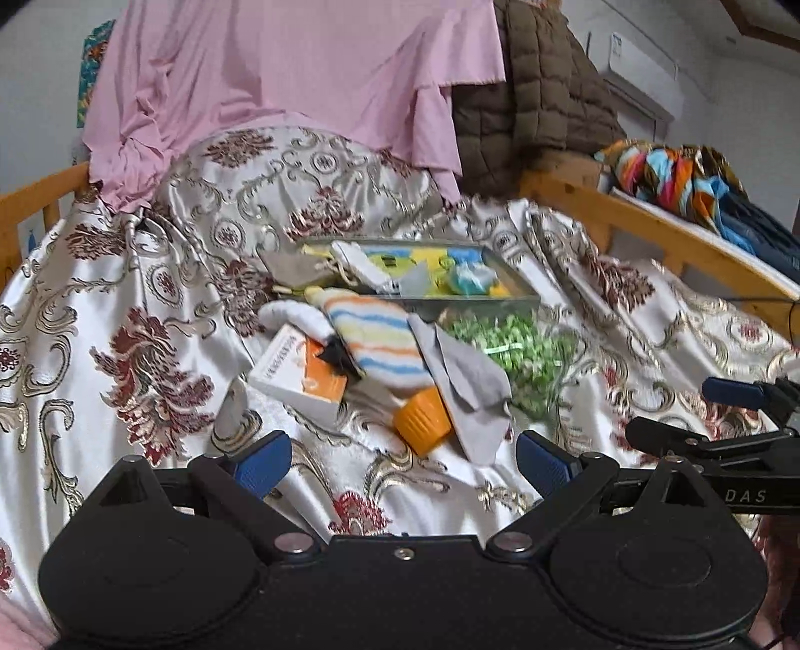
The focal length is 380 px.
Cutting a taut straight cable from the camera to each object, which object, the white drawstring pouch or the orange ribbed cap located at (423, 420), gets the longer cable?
the white drawstring pouch
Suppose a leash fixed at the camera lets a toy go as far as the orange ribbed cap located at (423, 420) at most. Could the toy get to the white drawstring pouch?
no
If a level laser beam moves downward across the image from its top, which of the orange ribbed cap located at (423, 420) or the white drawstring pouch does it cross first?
the white drawstring pouch
